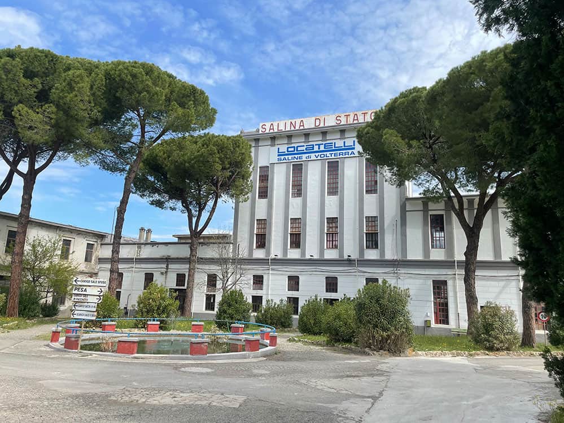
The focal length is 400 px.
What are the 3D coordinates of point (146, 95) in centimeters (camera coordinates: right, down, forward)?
(-757, -647, 2236)

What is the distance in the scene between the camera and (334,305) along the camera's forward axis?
57.5 feet

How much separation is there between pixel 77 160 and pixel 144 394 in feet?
65.1

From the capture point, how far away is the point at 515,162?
5556mm

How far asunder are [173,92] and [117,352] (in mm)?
17645

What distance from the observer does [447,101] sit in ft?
51.1

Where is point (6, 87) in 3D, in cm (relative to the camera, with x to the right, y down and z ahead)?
(-1413, -637, 2052)

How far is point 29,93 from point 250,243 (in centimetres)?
1564

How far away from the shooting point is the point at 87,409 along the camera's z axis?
5801 millimetres

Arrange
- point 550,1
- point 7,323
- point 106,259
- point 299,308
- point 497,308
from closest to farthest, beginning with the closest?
point 550,1
point 497,308
point 7,323
point 299,308
point 106,259

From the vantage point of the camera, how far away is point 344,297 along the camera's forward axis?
19.4 metres

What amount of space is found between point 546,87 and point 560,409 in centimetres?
432

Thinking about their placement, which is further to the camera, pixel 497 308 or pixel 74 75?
pixel 74 75

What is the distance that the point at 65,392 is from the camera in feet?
22.2

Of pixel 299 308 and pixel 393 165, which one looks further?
pixel 299 308

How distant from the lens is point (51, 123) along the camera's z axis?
841 inches

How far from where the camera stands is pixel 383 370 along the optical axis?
10.7 meters

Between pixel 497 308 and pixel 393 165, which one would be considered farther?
pixel 393 165

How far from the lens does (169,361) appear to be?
10.9 metres

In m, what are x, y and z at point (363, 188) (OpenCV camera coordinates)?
(5.29, -1.47, 25.99)

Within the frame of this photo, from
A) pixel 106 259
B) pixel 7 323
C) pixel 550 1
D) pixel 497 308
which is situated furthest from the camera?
pixel 106 259

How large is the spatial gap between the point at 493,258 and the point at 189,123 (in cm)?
1913

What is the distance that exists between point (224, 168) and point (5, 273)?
16.0 metres
